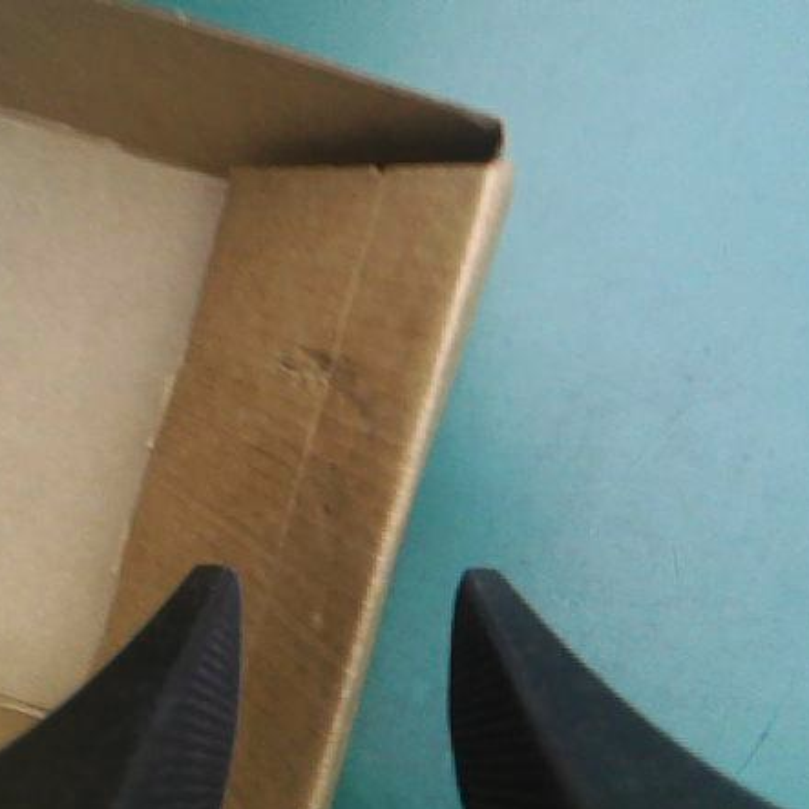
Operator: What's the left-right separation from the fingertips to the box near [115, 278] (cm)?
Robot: Left 6.6 cm.
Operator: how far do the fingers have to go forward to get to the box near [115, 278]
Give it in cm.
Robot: 15.4 cm.
